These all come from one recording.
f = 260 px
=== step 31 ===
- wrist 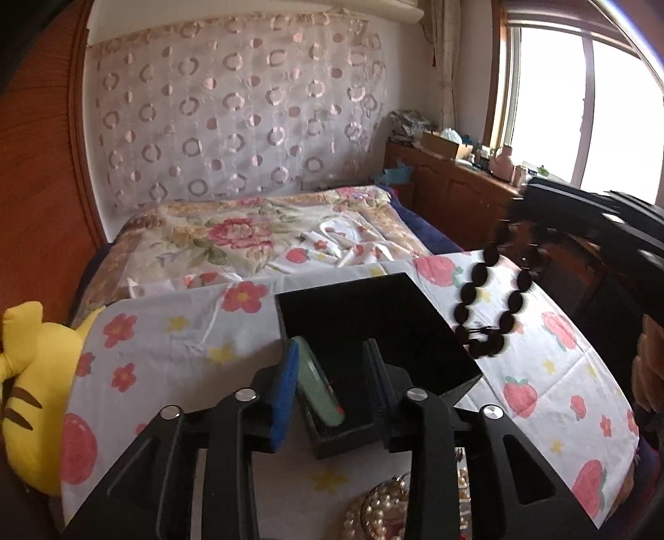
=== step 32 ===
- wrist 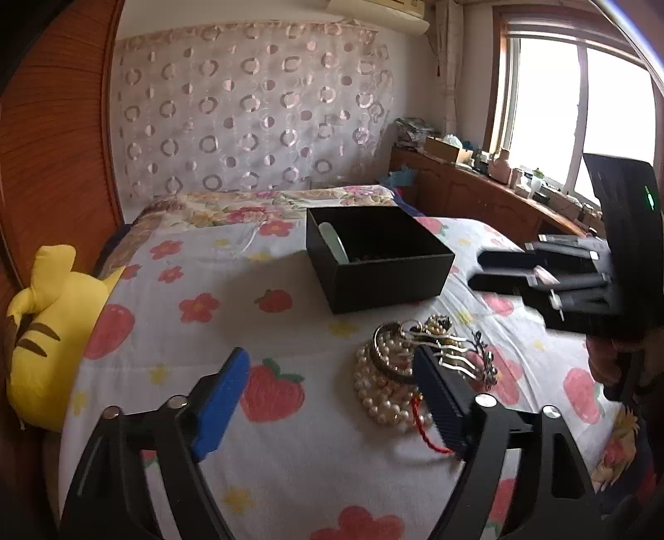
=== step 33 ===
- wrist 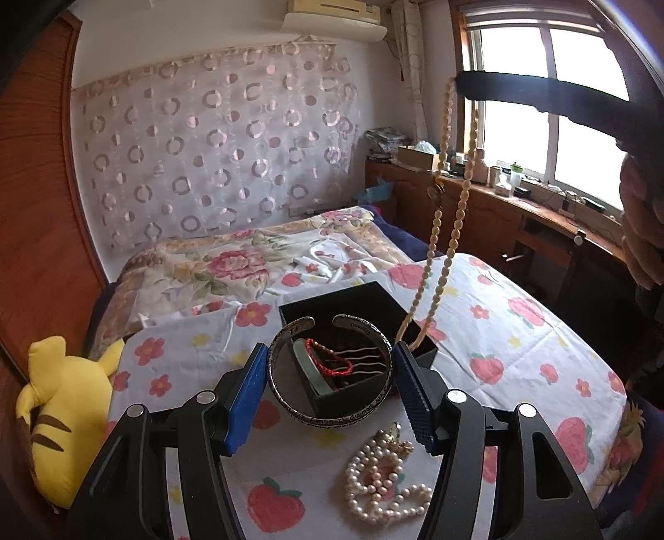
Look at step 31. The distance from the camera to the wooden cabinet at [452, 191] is 4.8 ft.
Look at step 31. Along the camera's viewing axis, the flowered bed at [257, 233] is 3.2 ft out.
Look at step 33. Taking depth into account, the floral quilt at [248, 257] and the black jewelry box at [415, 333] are 3.2 ft apart.
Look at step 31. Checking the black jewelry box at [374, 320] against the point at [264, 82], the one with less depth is the black jewelry box at [374, 320].
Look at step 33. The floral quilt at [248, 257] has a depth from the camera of 3.6 ft.
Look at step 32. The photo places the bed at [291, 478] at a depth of 0.4 ft.
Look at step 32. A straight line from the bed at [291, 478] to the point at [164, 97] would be 7.3 ft long.
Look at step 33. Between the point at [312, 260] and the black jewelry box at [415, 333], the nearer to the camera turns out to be the black jewelry box at [415, 333].
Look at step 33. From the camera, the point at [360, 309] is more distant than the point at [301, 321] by 0.6 ft.
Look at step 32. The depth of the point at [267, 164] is 6.1 ft.
